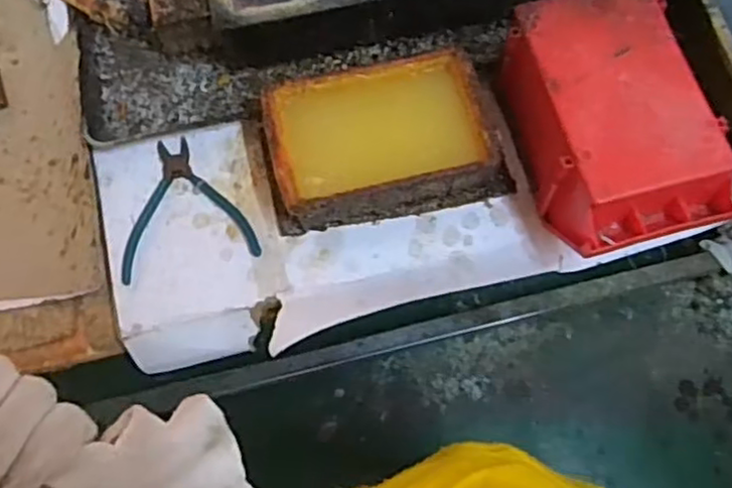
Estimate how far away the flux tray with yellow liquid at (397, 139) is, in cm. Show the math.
Opposite edges: (268, 164), (489, 121)
Physical size ≈ 21.7 cm
Size in pixels = sqrt((489 - 268)^2 + (164 - 121)^2) = 225 px
Focal length ≈ 660 px
Depth = focal length * physical size / size in pixels = 660 * 21.7 / 225 = 63.7 cm
